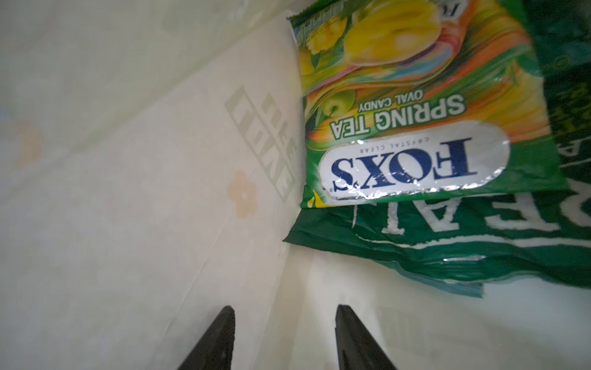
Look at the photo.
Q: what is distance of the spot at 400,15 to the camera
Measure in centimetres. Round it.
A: 13 cm
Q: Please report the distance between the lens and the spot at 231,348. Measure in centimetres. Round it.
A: 8 cm
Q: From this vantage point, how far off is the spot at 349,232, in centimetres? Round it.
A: 14 cm
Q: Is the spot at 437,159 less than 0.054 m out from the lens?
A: nope
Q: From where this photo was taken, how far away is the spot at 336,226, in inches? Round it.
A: 6 in
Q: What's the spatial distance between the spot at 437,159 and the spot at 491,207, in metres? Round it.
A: 0.04 m
